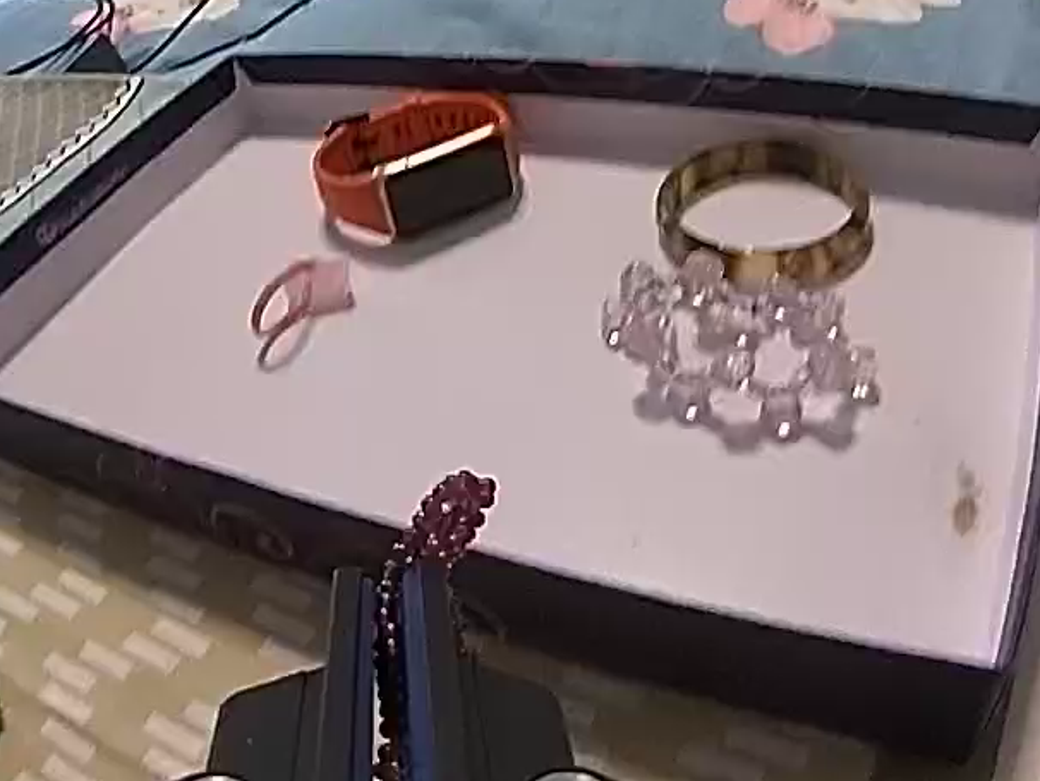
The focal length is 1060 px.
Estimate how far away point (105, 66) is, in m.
0.80
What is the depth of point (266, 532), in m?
0.23
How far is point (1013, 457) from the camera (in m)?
0.20
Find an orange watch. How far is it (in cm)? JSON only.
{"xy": [423, 163], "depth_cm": 31.0}
